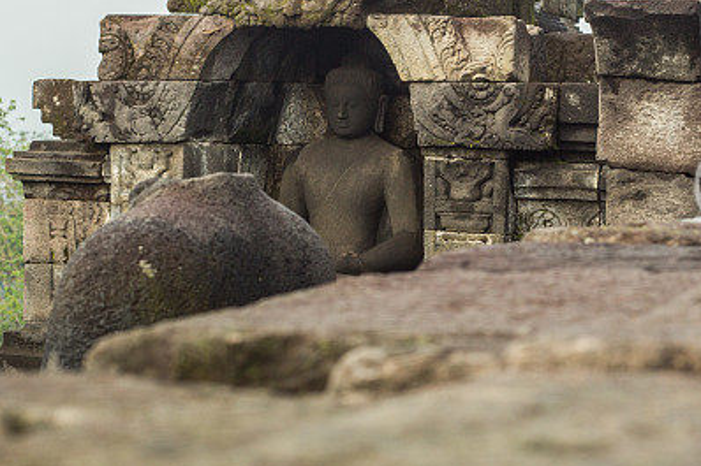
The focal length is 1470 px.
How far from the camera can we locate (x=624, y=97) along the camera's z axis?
22.5 feet

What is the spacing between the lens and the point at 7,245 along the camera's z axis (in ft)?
72.4

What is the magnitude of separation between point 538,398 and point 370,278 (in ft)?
3.83

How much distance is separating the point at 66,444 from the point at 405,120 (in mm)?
7162

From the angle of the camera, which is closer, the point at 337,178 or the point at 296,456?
the point at 296,456

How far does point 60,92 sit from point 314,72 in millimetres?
1518

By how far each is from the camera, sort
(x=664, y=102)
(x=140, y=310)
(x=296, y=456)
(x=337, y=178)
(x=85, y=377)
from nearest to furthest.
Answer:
(x=296, y=456) < (x=85, y=377) < (x=140, y=310) < (x=664, y=102) < (x=337, y=178)

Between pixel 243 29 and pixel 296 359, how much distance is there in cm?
616

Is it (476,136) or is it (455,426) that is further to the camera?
(476,136)

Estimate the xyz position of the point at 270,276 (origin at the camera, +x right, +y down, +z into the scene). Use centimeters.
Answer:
(-24, 13, 433)

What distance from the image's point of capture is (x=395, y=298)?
2.28 metres

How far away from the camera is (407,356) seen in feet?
5.61

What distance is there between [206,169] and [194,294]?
402cm

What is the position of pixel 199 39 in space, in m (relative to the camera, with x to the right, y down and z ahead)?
(-0.80, -1.02, 7.77)

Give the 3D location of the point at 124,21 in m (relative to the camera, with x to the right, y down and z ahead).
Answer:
(-1.23, -1.15, 8.01)

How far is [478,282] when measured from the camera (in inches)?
100

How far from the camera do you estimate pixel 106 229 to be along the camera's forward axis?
4.13 m

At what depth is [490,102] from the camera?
732 centimetres

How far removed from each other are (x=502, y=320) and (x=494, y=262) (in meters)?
0.97

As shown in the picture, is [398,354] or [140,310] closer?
[398,354]

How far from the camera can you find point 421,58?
7407 mm

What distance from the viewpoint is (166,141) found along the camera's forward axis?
7901 mm

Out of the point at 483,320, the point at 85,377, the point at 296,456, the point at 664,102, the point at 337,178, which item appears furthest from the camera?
the point at 337,178
